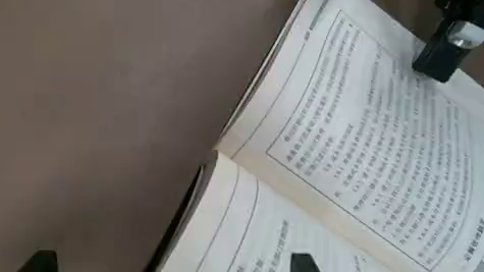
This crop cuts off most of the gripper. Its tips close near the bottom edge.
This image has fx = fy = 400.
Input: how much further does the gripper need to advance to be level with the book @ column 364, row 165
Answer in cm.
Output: 6.9 cm
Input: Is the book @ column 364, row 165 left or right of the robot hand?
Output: Right
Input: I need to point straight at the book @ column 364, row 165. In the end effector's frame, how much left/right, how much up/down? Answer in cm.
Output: Right 10.0 cm / up 2.3 cm
